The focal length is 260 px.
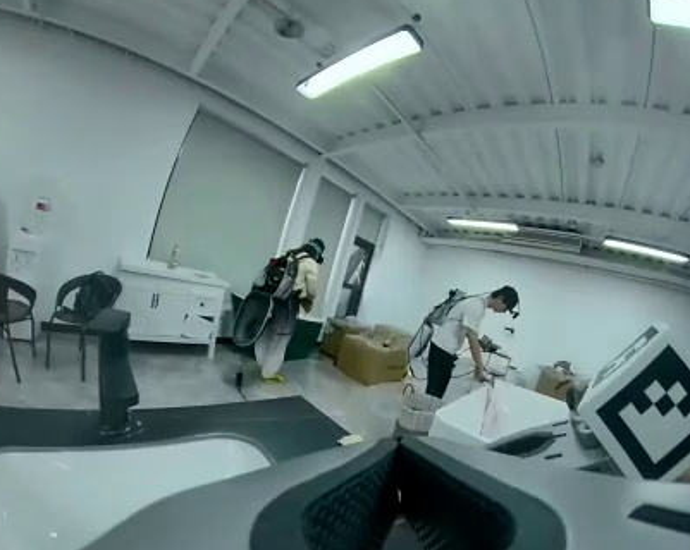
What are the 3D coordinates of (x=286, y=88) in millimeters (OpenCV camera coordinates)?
(-674, -2001, 2572)

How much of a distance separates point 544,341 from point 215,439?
195.25 inches

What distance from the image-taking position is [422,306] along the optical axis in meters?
5.329

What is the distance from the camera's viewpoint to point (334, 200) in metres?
4.065

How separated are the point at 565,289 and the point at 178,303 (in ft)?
17.994

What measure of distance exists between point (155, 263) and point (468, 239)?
494.3 centimetres

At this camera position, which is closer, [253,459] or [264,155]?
[253,459]

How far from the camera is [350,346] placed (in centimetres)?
306.9

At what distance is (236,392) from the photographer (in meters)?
1.940

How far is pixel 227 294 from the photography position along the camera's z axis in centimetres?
305.3

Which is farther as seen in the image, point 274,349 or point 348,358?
point 348,358

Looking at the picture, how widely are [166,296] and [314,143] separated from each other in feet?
8.095

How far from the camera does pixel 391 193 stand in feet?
14.313

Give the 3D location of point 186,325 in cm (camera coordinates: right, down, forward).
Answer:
(-152.3, 44.0, 233.0)

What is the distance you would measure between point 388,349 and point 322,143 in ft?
9.130

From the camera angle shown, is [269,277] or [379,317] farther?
[379,317]

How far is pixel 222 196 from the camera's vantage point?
297.8cm

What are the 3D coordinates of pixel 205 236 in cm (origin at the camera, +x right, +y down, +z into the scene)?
(-158.6, -46.4, 289.6)

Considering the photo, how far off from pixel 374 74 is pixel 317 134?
4.439 ft

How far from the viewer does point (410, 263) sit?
5.196 m

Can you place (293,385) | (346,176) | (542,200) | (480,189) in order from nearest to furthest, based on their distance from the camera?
1. (293,385)
2. (542,200)
3. (480,189)
4. (346,176)

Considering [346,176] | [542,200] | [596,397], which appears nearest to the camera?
[596,397]

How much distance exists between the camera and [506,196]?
10.654ft
